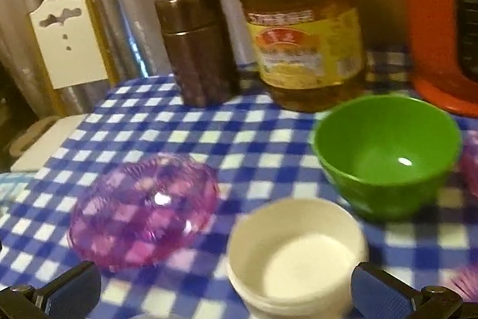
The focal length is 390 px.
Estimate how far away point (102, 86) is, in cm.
191.5
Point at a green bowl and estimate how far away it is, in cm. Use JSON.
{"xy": [388, 150], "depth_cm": 42.2}
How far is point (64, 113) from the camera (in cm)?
173.5
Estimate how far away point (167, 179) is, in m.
0.528
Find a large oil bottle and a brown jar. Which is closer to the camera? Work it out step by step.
Large oil bottle: pixel (297, 15), depth ≈ 47.4 cm
Brown jar: pixel (198, 43), depth ≈ 61.1 cm
Compare the depths: 47.4 < 61.1
Closer: large oil bottle
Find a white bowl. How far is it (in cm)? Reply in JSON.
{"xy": [297, 262], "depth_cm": 36.7}
